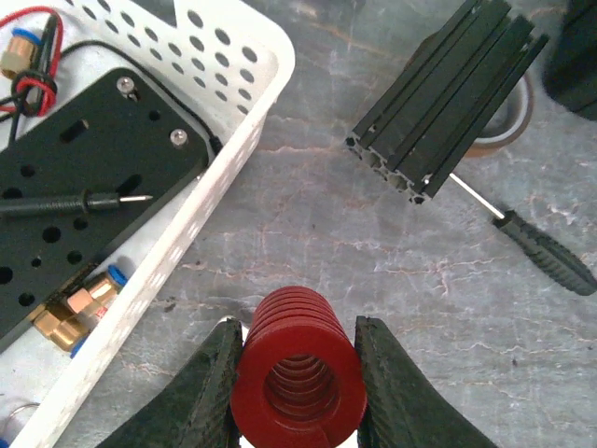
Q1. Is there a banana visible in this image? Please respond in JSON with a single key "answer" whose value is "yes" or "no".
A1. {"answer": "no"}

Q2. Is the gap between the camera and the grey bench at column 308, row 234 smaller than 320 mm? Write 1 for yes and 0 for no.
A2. 1

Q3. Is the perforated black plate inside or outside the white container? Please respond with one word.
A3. Inside

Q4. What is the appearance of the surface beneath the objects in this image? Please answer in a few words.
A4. A worn, scratched grey surface

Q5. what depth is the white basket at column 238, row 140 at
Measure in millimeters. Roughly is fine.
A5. 140 mm

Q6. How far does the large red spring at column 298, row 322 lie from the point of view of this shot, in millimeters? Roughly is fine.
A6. 84 mm

